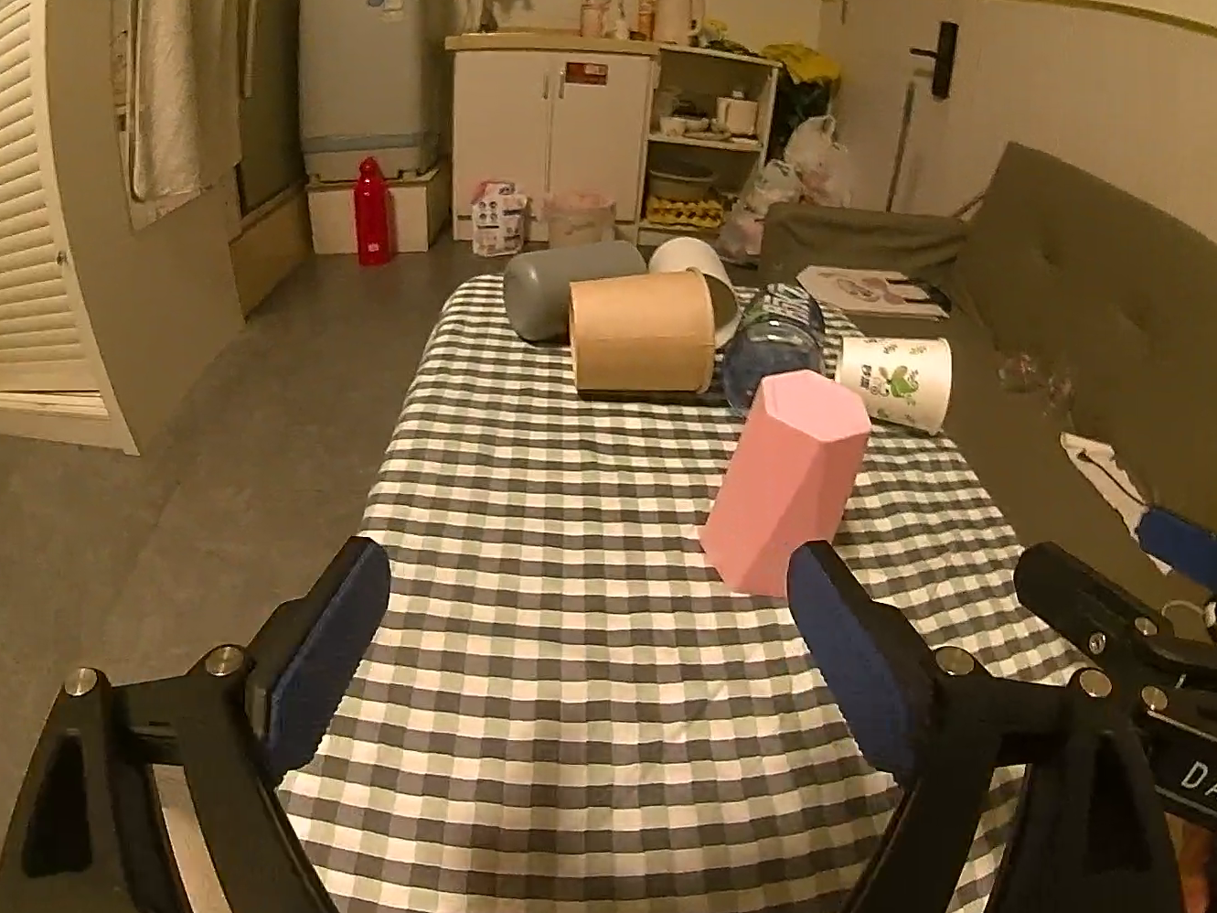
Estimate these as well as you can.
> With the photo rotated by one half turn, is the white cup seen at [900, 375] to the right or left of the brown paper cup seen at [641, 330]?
left
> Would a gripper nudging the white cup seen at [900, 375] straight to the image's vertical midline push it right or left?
left
